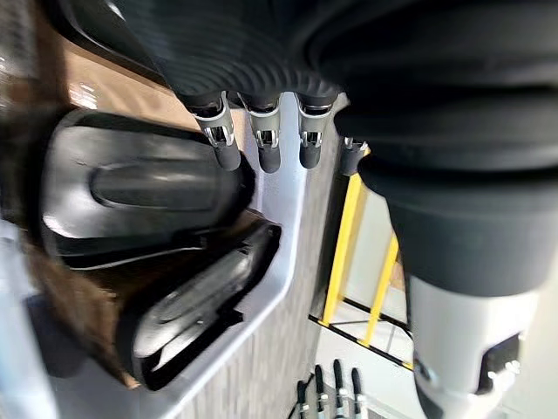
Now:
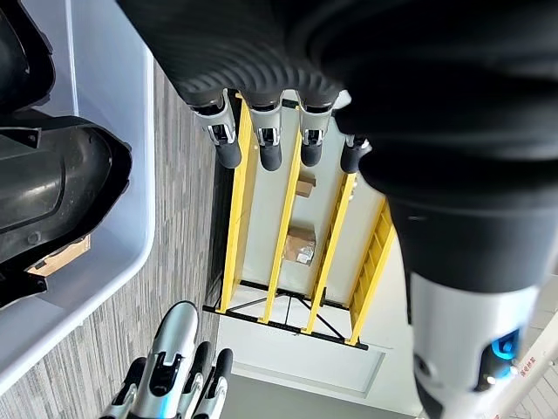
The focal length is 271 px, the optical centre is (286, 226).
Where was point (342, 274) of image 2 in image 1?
hidden
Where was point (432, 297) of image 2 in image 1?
on the gripper
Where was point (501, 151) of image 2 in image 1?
on the gripper
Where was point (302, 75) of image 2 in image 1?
on the gripper
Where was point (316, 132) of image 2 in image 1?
on the gripper
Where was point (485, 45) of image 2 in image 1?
on the gripper
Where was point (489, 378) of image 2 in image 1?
on the gripper
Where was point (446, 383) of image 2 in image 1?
on the gripper
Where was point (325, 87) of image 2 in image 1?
on the gripper
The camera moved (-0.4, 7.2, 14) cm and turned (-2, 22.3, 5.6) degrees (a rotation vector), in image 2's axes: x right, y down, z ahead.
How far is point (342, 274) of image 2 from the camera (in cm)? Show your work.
Match in image 1: hidden, so can't triangulate
Depth ≈ 197.6 cm
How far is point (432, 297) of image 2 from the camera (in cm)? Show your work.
Match in image 1: it moves with the camera, so can't triangulate
Depth ≈ 6.3 cm
